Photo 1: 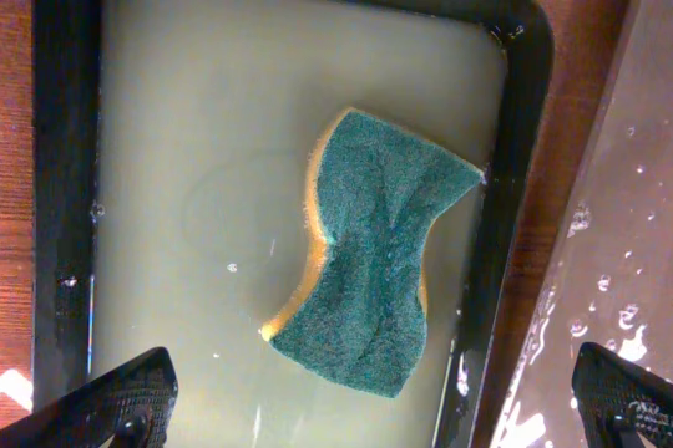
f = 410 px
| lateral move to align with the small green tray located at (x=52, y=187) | 0.126 metres left. |
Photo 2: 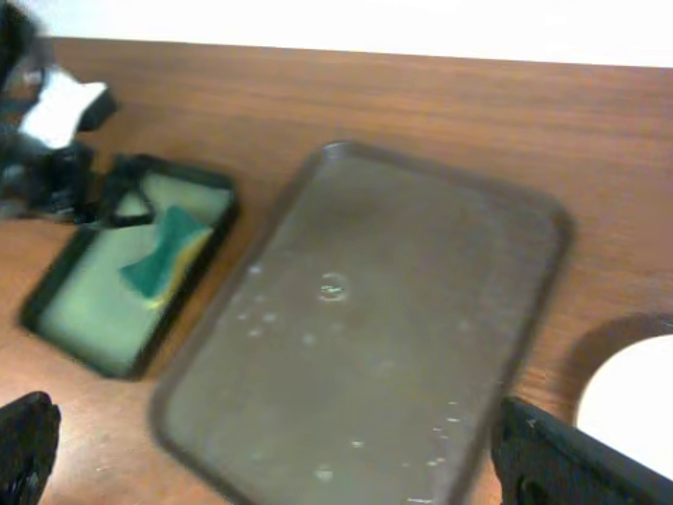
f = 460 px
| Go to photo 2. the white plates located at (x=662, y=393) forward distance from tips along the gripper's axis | 0.213 metres. |
